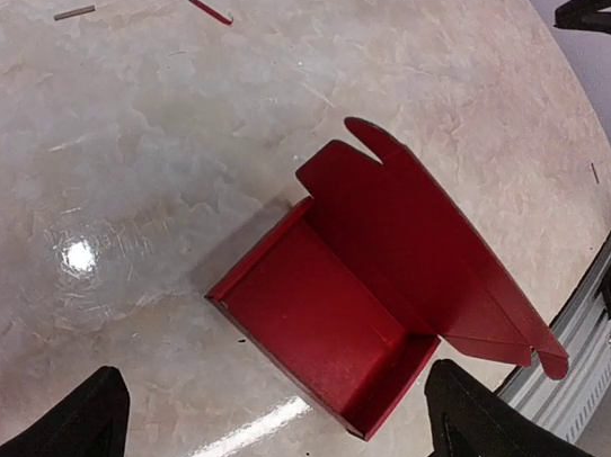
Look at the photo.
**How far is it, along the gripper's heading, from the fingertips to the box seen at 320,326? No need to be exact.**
approx. 11 cm

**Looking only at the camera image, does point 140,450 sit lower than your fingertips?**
yes

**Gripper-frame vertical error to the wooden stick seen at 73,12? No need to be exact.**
up by 10 cm

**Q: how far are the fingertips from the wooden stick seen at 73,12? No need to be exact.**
approx. 27 cm

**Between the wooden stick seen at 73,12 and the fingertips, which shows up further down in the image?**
the fingertips

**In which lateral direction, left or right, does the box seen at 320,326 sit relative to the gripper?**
right

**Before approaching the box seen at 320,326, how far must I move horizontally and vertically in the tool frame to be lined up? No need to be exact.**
right by 3 cm, then down by 9 cm

